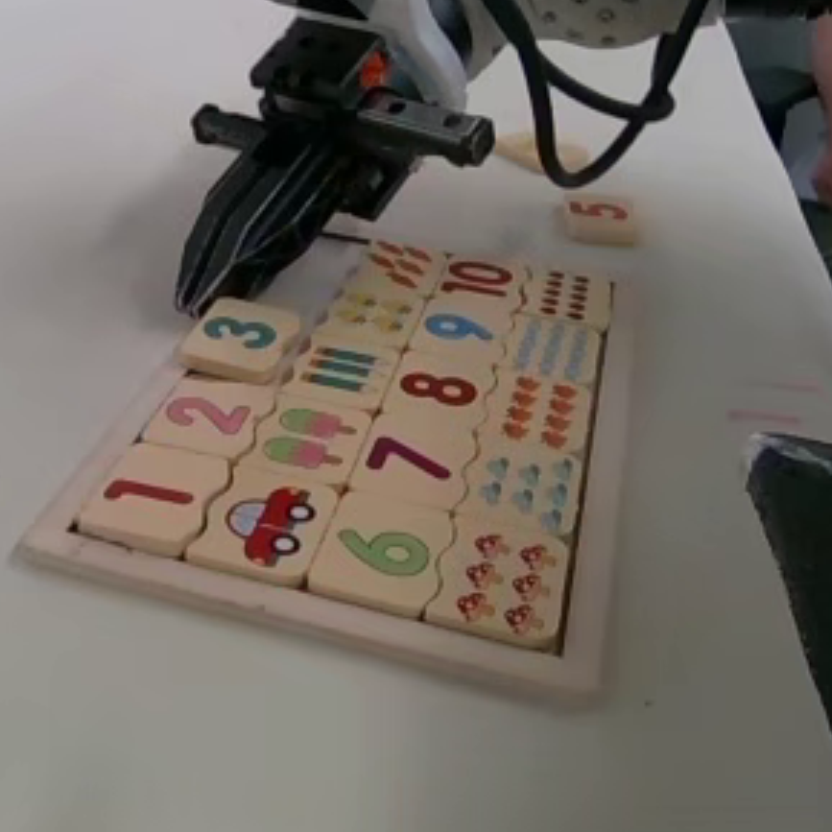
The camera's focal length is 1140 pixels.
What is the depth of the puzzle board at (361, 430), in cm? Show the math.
Physical span ≈ 13.0 cm
Opposite edges: (158, 376), (619, 499)
Apparent span = √((619 − 158)² + (499 − 376)²) = 477 px
Distance from the camera = focal length × physical span ÷ apparent span = 1140 × 13.0 ÷ 477 = 31.1 cm
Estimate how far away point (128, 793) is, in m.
0.21
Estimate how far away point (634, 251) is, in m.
0.42
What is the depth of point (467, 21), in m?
0.39
